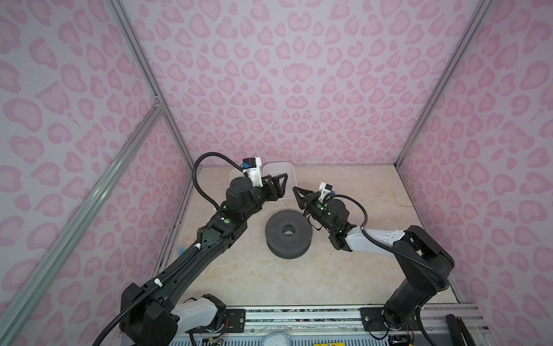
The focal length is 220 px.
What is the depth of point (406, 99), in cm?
96.8
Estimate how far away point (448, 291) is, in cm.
80.9
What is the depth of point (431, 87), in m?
0.927
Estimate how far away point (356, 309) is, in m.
0.784
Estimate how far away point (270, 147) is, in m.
1.175
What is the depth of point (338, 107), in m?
1.001
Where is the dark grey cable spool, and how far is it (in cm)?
(292, 243), 86.3 cm
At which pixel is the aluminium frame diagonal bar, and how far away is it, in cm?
(101, 189), 62.8 cm
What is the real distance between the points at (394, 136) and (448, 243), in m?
0.559
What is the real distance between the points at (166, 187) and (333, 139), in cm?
86.5
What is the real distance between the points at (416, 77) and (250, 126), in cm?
75.5
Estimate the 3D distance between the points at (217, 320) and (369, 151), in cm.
105.4
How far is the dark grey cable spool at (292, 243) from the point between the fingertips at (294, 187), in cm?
22.8
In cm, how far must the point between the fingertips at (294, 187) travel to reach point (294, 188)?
0.6
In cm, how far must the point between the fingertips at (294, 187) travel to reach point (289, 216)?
18.0
